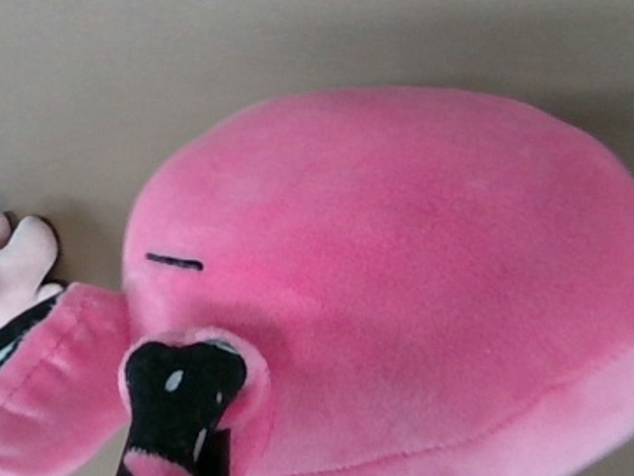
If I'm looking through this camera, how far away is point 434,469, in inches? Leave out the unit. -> 6.8
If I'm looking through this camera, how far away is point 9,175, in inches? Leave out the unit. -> 20.4
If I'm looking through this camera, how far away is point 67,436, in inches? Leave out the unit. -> 6.1
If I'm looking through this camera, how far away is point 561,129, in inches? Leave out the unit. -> 8.5
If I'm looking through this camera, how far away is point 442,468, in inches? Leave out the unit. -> 6.8
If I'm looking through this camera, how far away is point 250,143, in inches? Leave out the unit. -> 8.1
